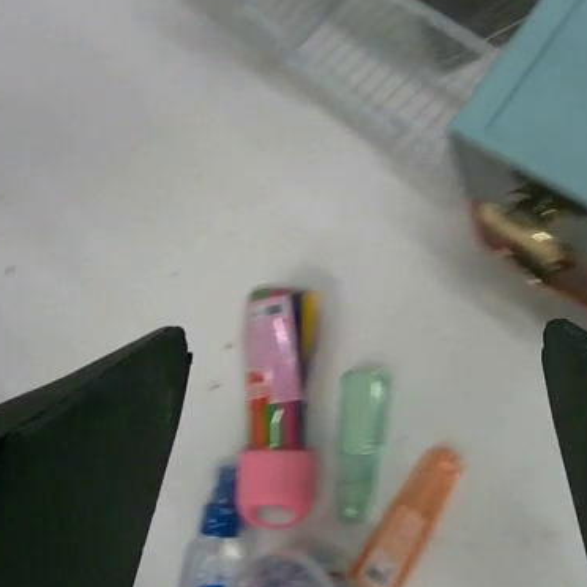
> Work out how far the green marker at [363, 385] is from the camera's viewpoint. Report lengths in mm. No need to be exact.
362
> The green marker at [363, 385]: how wide (mm)? No need to be exact.
23
> Estimate how far the orange marker at [400, 540] lies from the green marker at [363, 385] in the physical scene. Report lengths in mm. No need to be exact.
85
> Measure longest side of the green marker at [363, 385]. Report lengths in mm. No need to be exact.
84
> If I'm looking through this camera, how far away is the orange marker at [400, 540] (mm)? No need to be exact.
331
